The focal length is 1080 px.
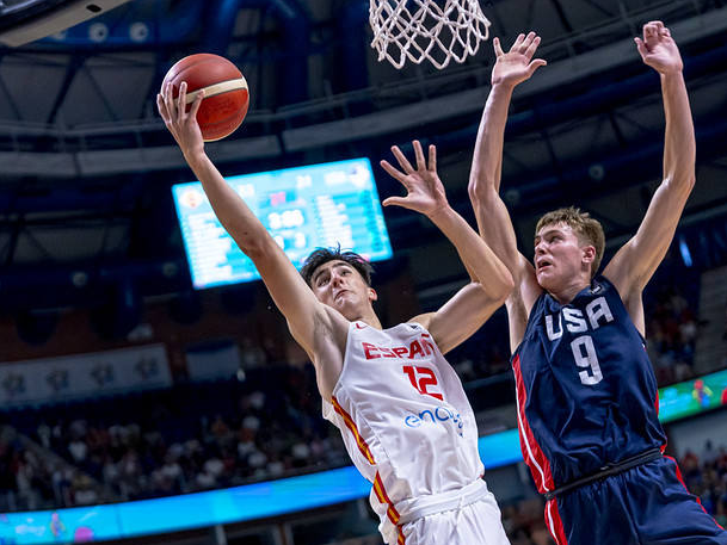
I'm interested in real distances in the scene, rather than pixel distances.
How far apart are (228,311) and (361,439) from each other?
17.5 m

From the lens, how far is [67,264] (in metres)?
19.3

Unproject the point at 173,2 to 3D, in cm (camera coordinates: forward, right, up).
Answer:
(1773, -311, 442)

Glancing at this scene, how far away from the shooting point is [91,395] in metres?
19.9

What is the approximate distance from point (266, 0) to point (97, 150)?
12.6ft

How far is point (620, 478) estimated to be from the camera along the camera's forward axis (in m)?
3.40

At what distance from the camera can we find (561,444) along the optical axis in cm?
352

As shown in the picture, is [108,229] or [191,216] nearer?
[191,216]

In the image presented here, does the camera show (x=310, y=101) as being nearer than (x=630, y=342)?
No

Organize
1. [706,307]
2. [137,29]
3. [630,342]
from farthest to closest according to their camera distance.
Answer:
[706,307], [137,29], [630,342]

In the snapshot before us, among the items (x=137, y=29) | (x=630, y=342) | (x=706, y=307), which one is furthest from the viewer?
(x=706, y=307)

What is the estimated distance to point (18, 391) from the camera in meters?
19.9

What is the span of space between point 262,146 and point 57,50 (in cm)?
376

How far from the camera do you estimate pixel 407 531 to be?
143 inches

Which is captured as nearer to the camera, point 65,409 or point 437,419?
point 437,419

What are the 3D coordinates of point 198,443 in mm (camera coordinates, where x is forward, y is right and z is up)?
(19259, -2948, -3055)

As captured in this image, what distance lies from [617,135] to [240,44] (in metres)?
7.75

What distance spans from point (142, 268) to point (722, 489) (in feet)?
34.7

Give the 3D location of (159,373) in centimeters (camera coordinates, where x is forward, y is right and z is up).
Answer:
(2091, -396, -197)

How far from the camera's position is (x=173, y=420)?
19.7m

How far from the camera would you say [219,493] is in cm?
1807

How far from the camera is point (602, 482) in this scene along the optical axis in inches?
134

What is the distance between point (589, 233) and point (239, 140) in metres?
15.5
